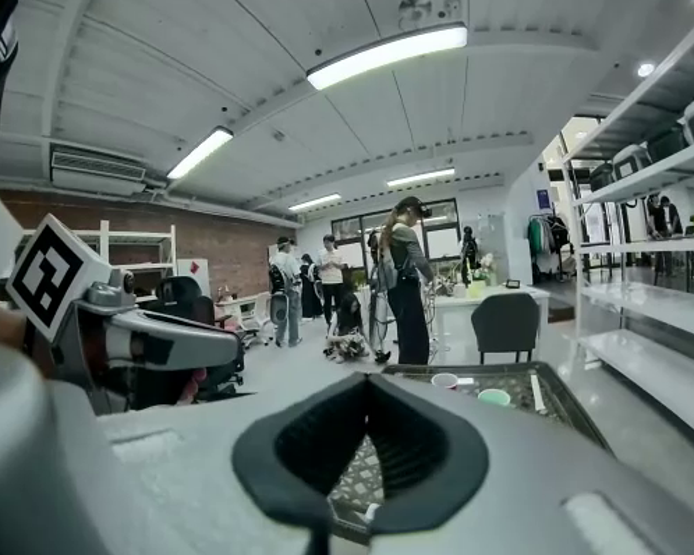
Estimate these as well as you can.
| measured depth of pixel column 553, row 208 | 3344 millimetres. |
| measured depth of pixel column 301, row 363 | 2512 millimetres. |
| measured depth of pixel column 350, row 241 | 5059 millimetres. |
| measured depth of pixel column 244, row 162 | 2904 millimetres. |
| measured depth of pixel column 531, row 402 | 404 millimetres. |
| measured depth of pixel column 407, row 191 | 4740 millimetres. |
